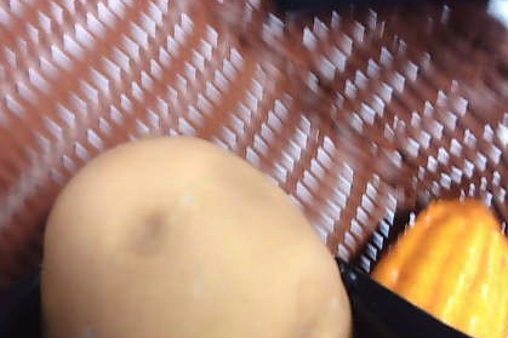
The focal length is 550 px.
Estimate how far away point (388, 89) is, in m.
0.20
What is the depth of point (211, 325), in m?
0.09
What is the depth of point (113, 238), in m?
0.09
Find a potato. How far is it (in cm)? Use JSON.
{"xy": [197, 333], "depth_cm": 8.6}
